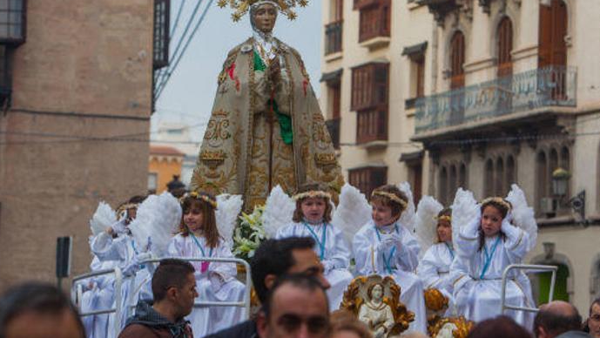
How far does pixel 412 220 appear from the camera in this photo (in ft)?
60.3

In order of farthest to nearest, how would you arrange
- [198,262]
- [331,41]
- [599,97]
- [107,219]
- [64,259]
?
[331,41]
[599,97]
[64,259]
[107,219]
[198,262]

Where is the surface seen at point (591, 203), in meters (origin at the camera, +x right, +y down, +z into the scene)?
(6.18, 0.73, 44.27)

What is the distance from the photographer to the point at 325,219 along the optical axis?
17.7 meters

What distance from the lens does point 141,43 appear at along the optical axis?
46.1 metres

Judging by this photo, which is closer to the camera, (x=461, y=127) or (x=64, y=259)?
(x=64, y=259)

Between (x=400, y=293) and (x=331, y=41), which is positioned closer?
(x=400, y=293)

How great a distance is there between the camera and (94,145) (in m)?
45.7

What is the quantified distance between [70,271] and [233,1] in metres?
22.5

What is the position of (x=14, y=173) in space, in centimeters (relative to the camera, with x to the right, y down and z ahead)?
(-617, 10, 4530)

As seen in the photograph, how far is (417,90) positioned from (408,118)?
30.5 inches

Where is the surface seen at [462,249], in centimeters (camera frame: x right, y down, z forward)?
(139, 69, 1789)

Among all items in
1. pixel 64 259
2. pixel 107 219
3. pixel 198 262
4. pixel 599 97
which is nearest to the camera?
pixel 198 262

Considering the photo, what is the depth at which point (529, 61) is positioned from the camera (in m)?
47.1

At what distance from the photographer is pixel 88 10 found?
150ft

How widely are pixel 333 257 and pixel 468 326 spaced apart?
51.4 inches

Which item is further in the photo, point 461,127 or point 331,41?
point 331,41

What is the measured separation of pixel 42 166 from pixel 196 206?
28.1 m

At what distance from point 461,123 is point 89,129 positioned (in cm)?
937

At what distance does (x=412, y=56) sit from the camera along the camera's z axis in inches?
2123

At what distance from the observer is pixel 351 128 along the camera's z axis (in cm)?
5698

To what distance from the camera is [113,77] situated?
150 ft

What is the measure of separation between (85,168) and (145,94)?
2128mm
